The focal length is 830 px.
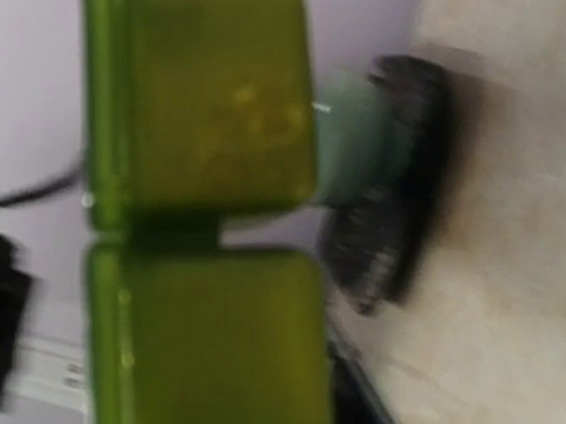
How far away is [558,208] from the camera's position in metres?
0.432

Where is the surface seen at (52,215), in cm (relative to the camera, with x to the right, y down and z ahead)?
(-22.2, 0.4, 78.2)

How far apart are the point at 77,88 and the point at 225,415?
2.365ft

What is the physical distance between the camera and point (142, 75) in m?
0.075

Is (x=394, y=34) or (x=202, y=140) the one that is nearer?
(x=202, y=140)

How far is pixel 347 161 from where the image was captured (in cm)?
62.7

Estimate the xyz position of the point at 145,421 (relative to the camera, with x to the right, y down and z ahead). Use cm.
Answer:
(-1.2, 1.9, 7.3)

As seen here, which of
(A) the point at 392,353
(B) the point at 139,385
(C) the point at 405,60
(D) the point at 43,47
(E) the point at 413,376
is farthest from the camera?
(D) the point at 43,47

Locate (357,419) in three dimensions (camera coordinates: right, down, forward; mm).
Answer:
(57, 158, 628)

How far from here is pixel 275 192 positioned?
0.078 metres

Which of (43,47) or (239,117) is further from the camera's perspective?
(43,47)

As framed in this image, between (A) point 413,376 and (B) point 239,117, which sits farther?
(A) point 413,376

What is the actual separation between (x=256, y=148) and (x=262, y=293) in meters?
0.014

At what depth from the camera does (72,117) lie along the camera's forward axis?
76.3cm

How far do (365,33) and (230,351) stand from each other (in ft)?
2.426

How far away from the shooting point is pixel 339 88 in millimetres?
685

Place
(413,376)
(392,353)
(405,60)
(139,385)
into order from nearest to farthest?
(139,385) → (413,376) → (392,353) → (405,60)

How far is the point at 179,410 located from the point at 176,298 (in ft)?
0.034

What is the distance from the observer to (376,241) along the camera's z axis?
67.8 centimetres

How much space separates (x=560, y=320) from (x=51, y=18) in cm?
54.1

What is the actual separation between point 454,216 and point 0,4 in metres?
0.458

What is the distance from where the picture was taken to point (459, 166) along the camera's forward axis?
22.76 inches

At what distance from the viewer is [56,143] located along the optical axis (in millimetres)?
766
